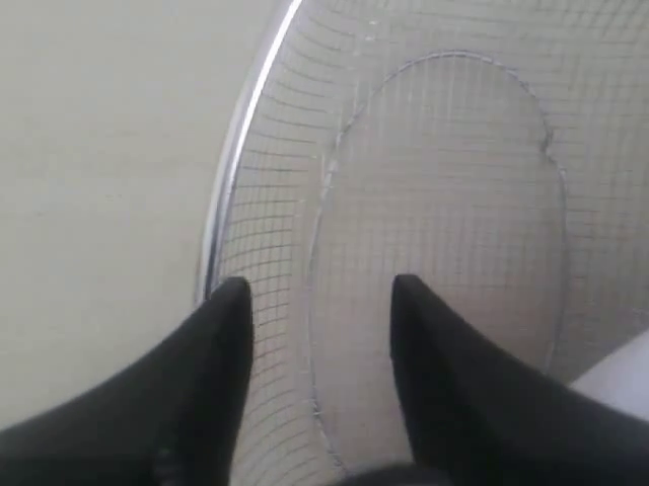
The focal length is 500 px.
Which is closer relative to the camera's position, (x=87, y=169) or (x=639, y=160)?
(x=87, y=169)

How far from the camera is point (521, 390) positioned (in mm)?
77

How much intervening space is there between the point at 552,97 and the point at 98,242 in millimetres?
230

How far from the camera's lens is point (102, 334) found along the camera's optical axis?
0.22 meters

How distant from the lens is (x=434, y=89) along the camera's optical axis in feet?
0.80

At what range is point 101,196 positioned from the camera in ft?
0.72

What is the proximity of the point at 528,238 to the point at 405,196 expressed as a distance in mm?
68

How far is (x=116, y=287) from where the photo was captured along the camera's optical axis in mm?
220

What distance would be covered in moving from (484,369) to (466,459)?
22mm

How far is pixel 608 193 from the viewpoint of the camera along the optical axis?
26.1cm

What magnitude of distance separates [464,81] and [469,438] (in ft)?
0.71

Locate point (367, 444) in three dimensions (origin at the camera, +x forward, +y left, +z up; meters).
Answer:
(0.241, -0.021, -0.108)

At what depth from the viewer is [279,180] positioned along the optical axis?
0.764 feet

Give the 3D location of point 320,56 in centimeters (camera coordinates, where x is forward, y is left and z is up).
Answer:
(23.7, 0.1, 7.8)

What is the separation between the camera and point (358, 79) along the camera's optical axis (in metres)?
0.24

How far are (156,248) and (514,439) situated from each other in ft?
0.62

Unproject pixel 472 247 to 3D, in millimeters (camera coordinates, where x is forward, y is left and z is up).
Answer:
(247, -74, -13)

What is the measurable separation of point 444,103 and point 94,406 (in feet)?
0.71

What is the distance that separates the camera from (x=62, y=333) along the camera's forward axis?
0.22 metres

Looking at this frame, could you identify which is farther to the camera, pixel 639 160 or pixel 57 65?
pixel 639 160
